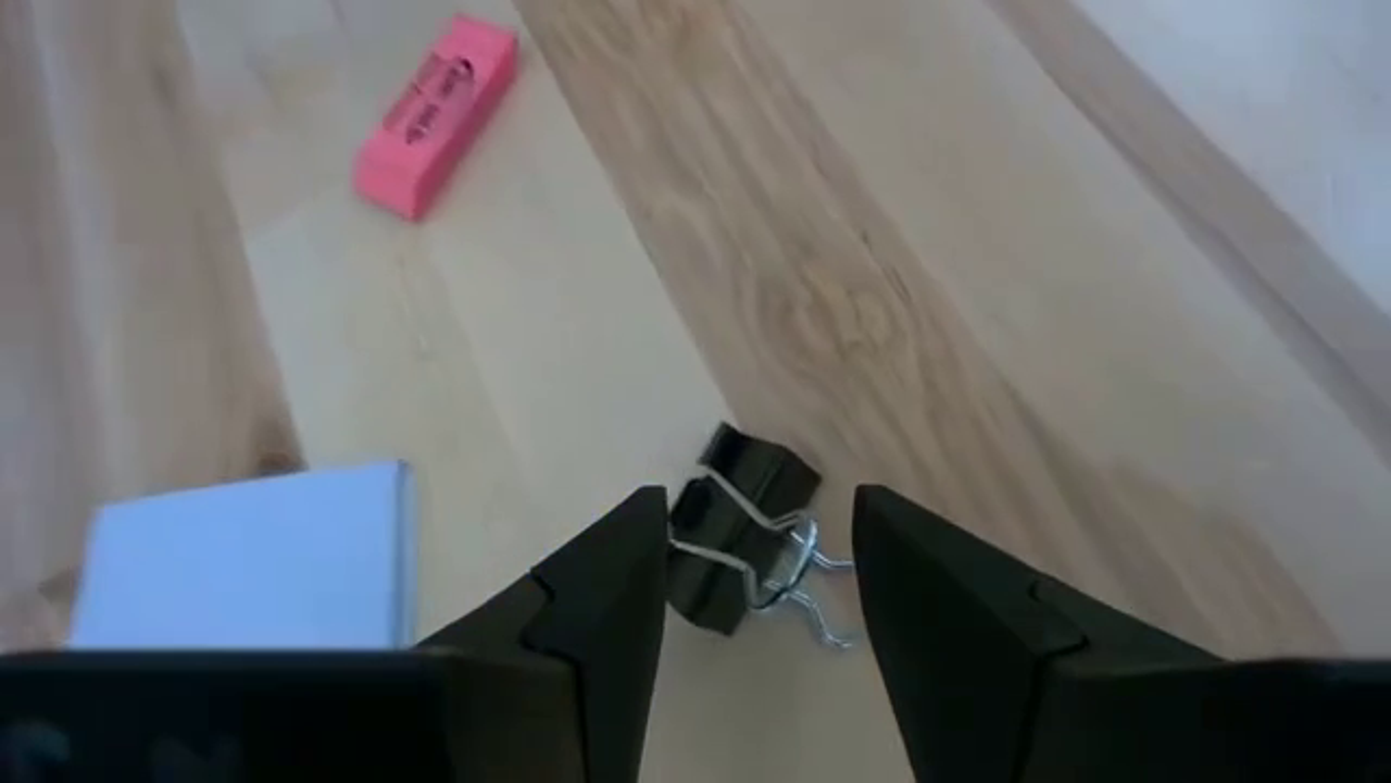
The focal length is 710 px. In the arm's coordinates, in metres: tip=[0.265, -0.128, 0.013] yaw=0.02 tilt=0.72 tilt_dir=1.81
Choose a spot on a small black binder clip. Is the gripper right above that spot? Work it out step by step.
Small black binder clip: pixel (735, 529)
Spot straight below the gripper: (770, 530)
Error right in the image ≈ -0.006 m
Error up in the image ≈ 0.000 m
Image right, in the arm's axes = (cos(yaw), sin(yaw)) = (cos(0.02), sin(0.02)) = (1.000, 0.020)
Image up, in the arm's axes = (-sin(yaw), cos(yaw)) = (-0.020, 1.000)
Move = error right * image right + error up * image up = -0.006 * (1.000, 0.020) + 0.000 * (-0.020, 1.000) = (-0.006, 0.000) m
New position = tip + move = (0.265, -0.128) + (-0.006, 0.000) = (0.259, -0.128) m
Distance to move = sqrt((-0.006)^2 + 0.000^2) = 0.006 m
Lined up (within 0.02 m)? 0.006 < 0.02, so yes
